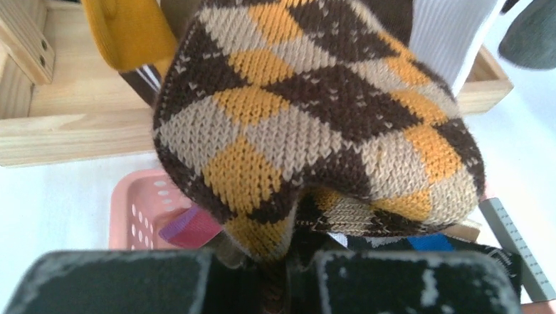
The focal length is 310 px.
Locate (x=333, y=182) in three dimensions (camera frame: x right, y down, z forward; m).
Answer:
(0.011, 0.005, 0.062)

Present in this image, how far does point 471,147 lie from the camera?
0.070 m

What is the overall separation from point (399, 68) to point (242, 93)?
0.131 feet

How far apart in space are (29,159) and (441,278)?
13.70 inches

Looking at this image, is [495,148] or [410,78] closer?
[410,78]

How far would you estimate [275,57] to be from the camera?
7.0 centimetres

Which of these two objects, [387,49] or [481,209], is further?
[481,209]

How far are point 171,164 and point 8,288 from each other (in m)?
0.276

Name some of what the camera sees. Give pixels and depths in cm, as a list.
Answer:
- pink basket [134, 209]: 21.7 cm
- brown argyle sock [309, 123]: 6.3 cm

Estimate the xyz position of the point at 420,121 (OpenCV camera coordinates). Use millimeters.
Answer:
(32, -8, 69)

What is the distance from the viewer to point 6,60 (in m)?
0.284

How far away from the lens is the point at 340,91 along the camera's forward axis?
0.068 m

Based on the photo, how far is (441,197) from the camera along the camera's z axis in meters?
0.065

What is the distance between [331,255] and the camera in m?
0.034

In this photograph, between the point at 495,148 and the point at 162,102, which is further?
the point at 495,148

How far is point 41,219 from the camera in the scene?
10.43 inches

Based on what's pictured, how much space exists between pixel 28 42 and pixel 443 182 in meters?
0.377

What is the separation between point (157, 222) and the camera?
262 mm
